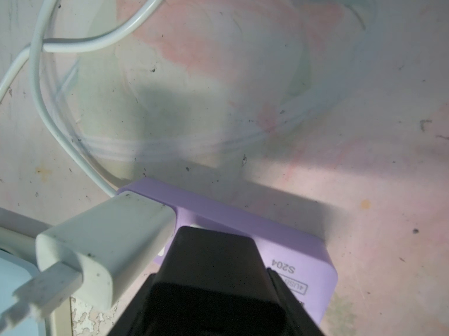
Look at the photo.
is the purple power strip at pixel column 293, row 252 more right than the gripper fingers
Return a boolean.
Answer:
true
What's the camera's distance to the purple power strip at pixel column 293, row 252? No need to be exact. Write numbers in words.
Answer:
five inches
